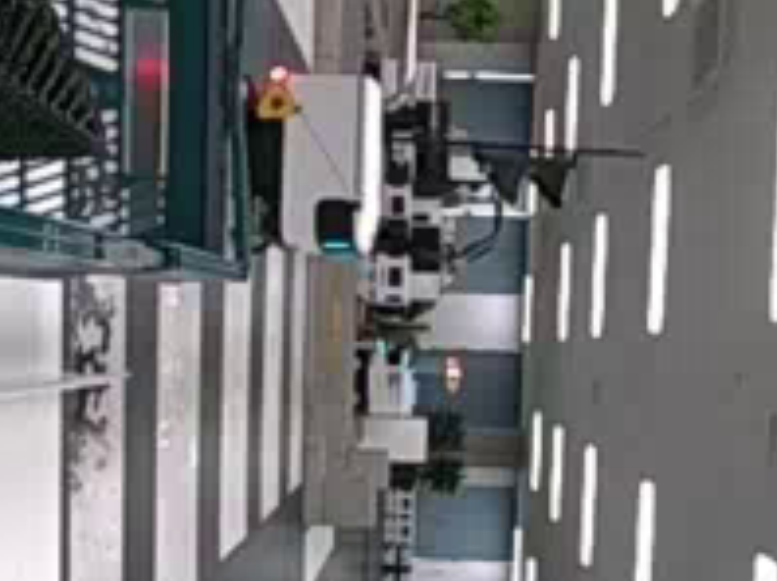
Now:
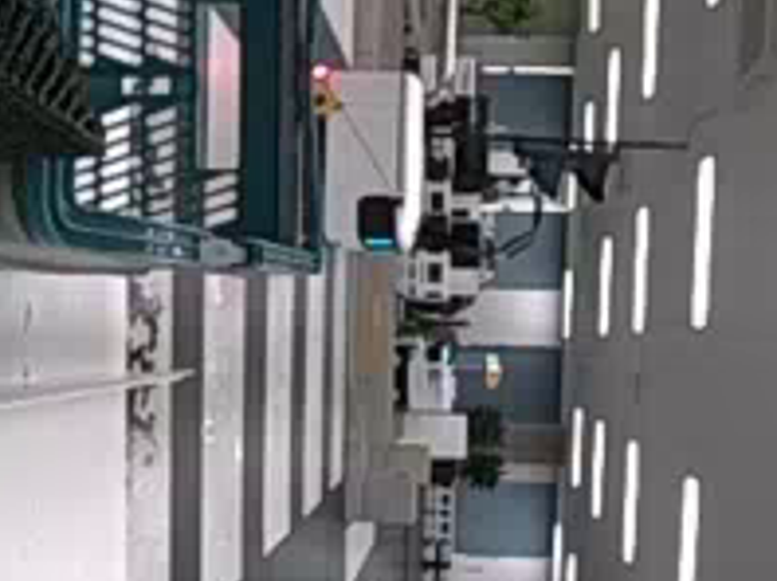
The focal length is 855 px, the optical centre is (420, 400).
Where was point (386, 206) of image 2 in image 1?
[344, 209]
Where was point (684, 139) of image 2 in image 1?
[641, 147]
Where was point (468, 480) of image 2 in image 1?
[429, 484]
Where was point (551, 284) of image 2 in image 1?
[511, 289]
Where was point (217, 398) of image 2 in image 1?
[171, 400]
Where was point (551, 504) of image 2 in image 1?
[511, 508]
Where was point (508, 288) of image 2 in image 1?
[468, 292]
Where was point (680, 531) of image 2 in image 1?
[637, 534]
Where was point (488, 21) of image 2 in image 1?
[450, 27]
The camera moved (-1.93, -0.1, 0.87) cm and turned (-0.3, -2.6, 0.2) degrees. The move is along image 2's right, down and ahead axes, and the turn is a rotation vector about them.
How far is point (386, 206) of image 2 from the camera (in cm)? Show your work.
In image 1: (344, 209)
Lens distortion: small
Without the rotation = (344, 209) rotated by (0.3, 2.6, -0.2) degrees = (382, 205)
Parallax in x = 382 - 386 = -4 px, too small to triangulate
Estimated depth: about 361.2 cm
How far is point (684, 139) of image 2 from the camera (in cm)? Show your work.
In image 1: (641, 147)
Lens distortion: small
Without the rotation = (641, 147) rotated by (0.3, 2.6, -0.2) degrees = (682, 138)
Parallax in x = 682 - 684 = -2 px, too small to triangulate
Estimated depth: about 696.3 cm
